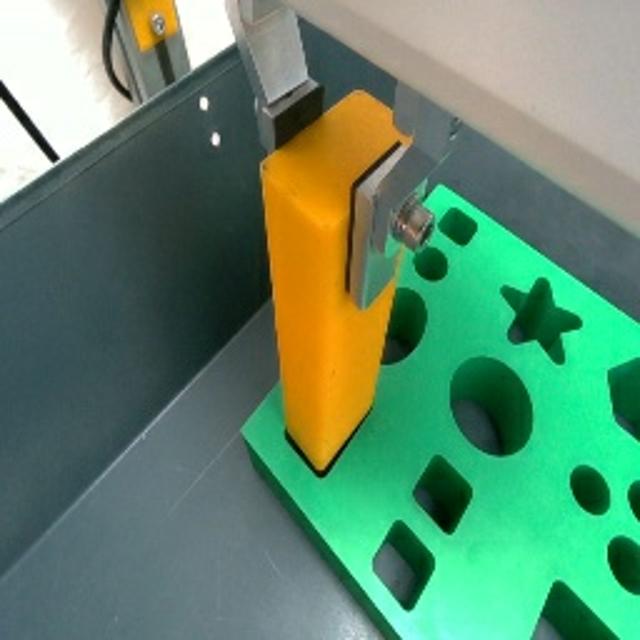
Query: the spot at pixel (146, 356) vs the spot at pixel (33, 438), which is further away
Result: spot at pixel (146, 356)
Query: Which has the lower depth value, the spot at pixel (58, 596) or the spot at pixel (276, 241)?
Result: spot at pixel (276, 241)
Query: Estimate the camera's range to the spot at pixel (391, 413). I need it in inches.
Result: 9.8
Query: Estimate, in the real 3D scene, the distance from the spot at pixel (58, 596) to the spot at pixel (33, 438). I need it in inches.
Result: 3.2
Query: Tell me the distance from the viewpoint to the spot at pixel (411, 466). I need it in inches.
Result: 9.2
Query: Tell me how far into the scene the spot at pixel (103, 193) sits, measured from the camera. I need it in inches.
Result: 9.0
